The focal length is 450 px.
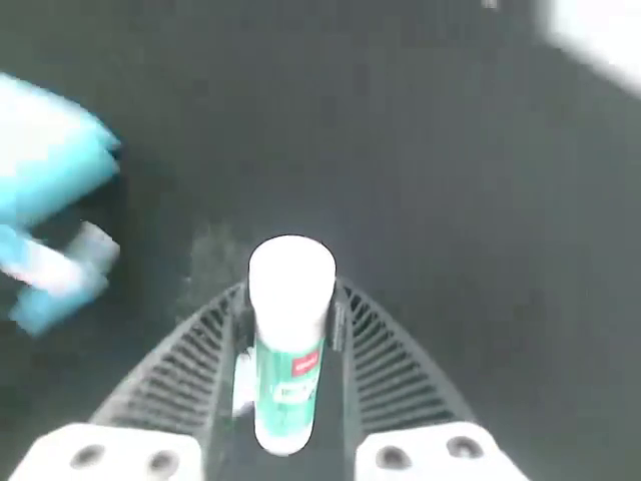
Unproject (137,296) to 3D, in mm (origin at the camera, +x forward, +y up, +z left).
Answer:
(283, -38, 110)

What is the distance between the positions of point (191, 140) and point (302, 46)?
11.4 cm

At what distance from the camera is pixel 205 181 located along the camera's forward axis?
0.31 meters

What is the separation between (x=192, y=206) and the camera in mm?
303

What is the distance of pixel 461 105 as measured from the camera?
14.74 inches

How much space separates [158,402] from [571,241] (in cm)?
38.0

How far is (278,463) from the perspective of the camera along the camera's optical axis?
28.5 centimetres

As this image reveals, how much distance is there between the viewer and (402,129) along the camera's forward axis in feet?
1.17

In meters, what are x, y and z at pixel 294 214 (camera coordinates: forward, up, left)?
(0.320, 0.014, 0.014)

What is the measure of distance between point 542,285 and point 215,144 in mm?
273

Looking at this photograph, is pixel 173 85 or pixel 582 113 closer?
pixel 173 85

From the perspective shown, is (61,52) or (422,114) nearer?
(61,52)

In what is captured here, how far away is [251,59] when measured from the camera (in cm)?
33.3

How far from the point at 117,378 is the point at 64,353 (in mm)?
33

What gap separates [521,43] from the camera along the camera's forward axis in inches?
15.93

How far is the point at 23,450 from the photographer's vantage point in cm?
24.9

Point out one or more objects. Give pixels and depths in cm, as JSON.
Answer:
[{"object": "glue stick", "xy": [288, 332], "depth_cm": 12.0}]

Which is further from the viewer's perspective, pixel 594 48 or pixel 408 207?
pixel 594 48
